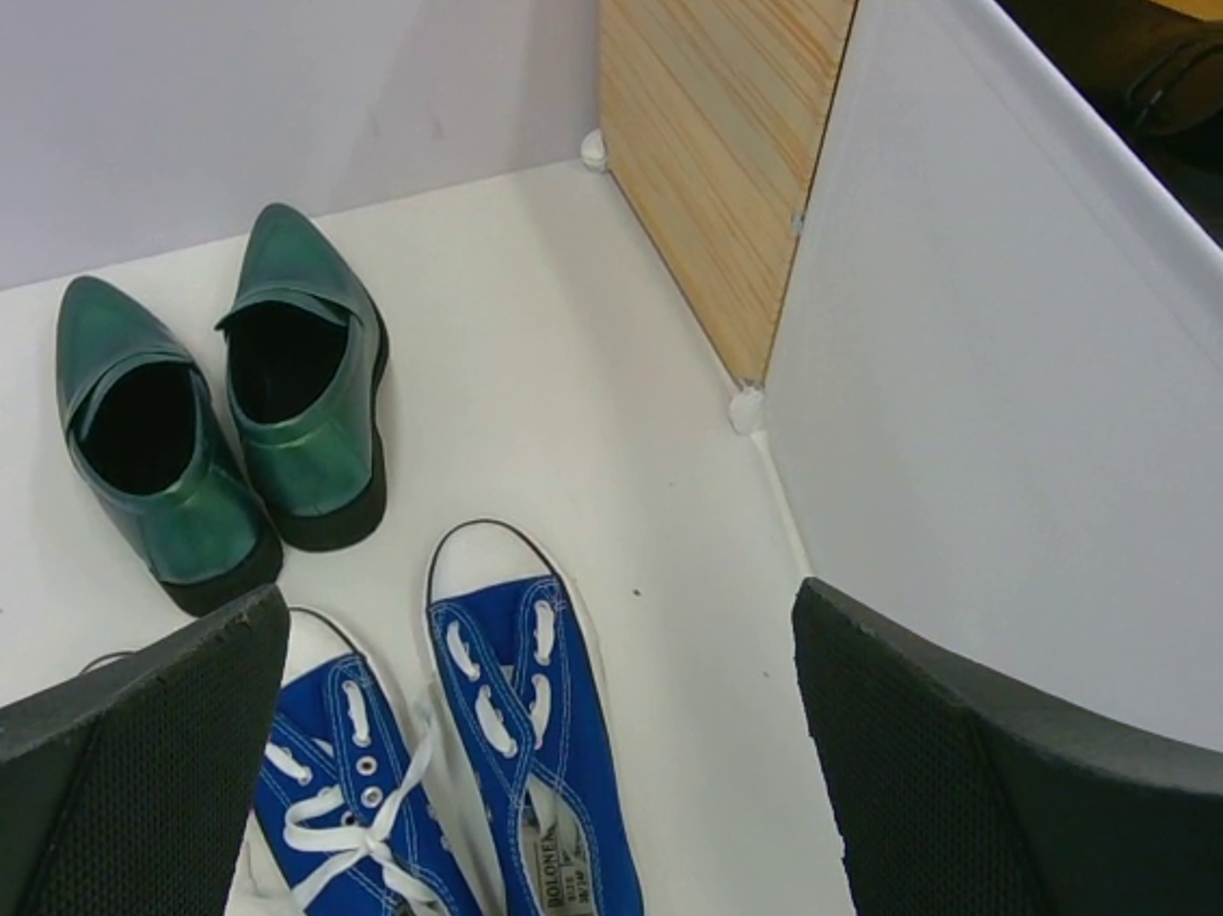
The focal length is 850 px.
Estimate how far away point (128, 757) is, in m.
0.093
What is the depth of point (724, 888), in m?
0.417
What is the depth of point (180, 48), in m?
0.583
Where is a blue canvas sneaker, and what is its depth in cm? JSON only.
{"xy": [355, 841], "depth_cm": 37.9}
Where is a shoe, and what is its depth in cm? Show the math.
Location: (145, 437)
Endpoints: (82, 475), (212, 412)
Apparent span = √((212 − 82)² + (475 − 412)²) = 144 px
True span ≈ 7.9 cm
Distance = focal length × true span ÷ apparent span = 850 × 7.9 ÷ 144 = 46.6 cm
